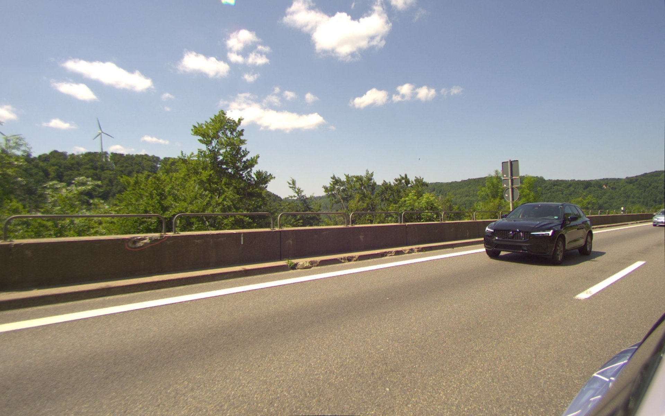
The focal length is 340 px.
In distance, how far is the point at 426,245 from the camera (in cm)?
1120

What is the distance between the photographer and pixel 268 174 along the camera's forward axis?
15865 millimetres

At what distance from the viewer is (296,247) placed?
8.67 meters

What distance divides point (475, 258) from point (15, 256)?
32.9ft

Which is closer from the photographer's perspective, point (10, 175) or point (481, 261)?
point (481, 261)

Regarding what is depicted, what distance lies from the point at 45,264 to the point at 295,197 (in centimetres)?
1280

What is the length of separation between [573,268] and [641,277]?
1.27 metres

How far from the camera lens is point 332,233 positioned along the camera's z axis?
31.0 ft

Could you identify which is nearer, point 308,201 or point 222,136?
point 222,136

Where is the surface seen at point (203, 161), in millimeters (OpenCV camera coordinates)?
(-5455, -1796, 15020)

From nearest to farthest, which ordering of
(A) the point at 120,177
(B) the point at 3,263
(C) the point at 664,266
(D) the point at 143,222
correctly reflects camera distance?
(B) the point at 3,263, (C) the point at 664,266, (D) the point at 143,222, (A) the point at 120,177

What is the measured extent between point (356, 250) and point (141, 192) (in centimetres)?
1008

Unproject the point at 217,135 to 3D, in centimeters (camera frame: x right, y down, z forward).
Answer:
(-448, -267, 1393)

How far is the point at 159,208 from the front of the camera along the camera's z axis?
1223 centimetres

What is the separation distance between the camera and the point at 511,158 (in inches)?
698

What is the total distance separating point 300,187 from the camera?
16.8 meters

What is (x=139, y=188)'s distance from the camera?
576 inches

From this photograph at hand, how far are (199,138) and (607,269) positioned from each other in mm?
14399

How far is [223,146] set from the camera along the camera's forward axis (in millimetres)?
15840

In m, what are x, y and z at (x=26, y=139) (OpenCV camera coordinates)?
(-14.34, -2.96, 16.34)

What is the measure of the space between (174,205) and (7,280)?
720 cm

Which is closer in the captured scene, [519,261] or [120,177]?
[519,261]

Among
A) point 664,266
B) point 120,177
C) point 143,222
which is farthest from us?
point 120,177
